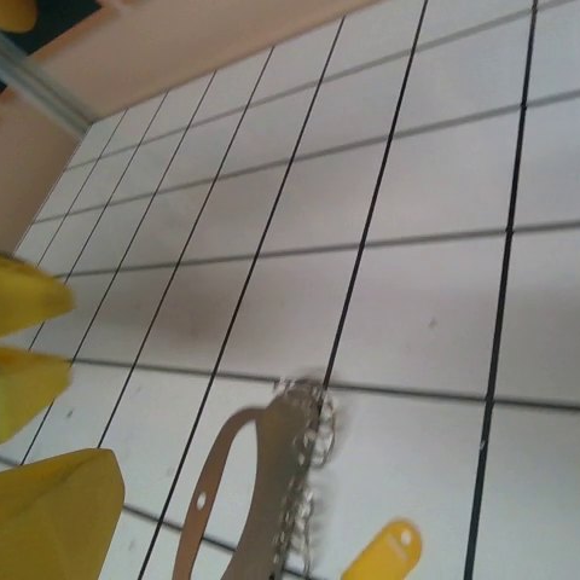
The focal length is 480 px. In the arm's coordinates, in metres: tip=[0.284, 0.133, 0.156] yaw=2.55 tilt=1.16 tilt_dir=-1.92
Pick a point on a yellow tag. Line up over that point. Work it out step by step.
Yellow tag: pixel (393, 555)
Spot straight below the gripper: (527, 557)
Gap right in the image ≈ -0.060 m
Gap up in the image ≈ 0.005 m
Image right, in the arm's axes = (cos(yaw), sin(yaw)) = (cos(2.55), sin(2.55)) = (-0.830, 0.558)
Image up, in the arm's axes = (-sin(yaw), cos(yaw)) = (-0.558, -0.830)
Move = gap right * image right + gap up * image up = -0.060 * (-0.830, 0.558) + 0.005 * (-0.558, -0.830) = (0.047, -0.038) m
Target = tip + move = (0.284, 0.133) + (0.047, -0.038) = (0.331, 0.095) m
Distance to move = sqrt(0.047^2 + (-0.038)^2) = 0.060 m
Lined up to begin with (within 0.02 m)? 0.060 >= 0.02, so no
